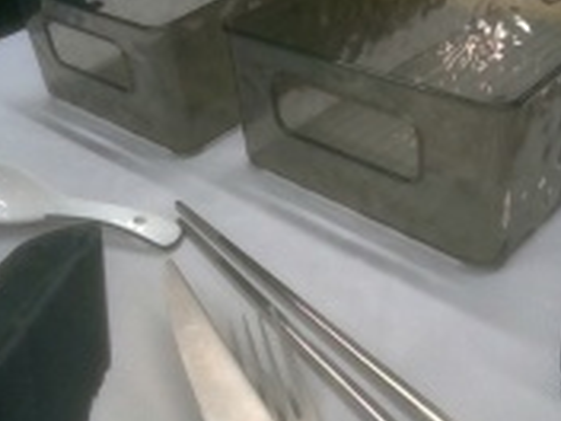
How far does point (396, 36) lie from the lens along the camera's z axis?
43.1cm

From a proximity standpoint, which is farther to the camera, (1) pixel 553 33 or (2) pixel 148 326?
(1) pixel 553 33

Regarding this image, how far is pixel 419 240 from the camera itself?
30.1cm

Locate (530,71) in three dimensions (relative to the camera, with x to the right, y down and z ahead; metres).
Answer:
(0.150, -0.083, 0.418)

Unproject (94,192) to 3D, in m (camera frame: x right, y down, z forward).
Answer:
(-0.099, -0.009, 0.366)

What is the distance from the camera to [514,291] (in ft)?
0.901

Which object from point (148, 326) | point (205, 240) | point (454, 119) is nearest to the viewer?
point (454, 119)

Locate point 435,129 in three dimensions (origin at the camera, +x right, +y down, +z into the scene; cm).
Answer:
(5.8, -3.0, 26.1)

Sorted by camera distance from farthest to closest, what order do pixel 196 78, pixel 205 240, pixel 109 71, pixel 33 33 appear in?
pixel 33 33, pixel 109 71, pixel 196 78, pixel 205 240

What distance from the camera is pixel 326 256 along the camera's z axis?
0.303 m

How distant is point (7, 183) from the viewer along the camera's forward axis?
1.187 ft

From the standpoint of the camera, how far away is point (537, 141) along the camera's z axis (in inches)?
10.45

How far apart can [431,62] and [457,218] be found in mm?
192

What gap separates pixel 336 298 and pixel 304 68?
9.8 centimetres

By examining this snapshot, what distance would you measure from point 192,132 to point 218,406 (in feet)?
0.634

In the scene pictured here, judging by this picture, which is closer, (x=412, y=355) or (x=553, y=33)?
(x=412, y=355)

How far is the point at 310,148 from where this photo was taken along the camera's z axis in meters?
0.324

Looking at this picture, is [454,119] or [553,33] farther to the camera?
[553,33]

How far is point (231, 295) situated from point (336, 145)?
0.265ft

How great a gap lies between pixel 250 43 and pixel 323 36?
0.255ft

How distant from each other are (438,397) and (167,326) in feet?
0.361

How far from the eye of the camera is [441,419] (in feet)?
0.756

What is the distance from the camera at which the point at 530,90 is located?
0.807 ft
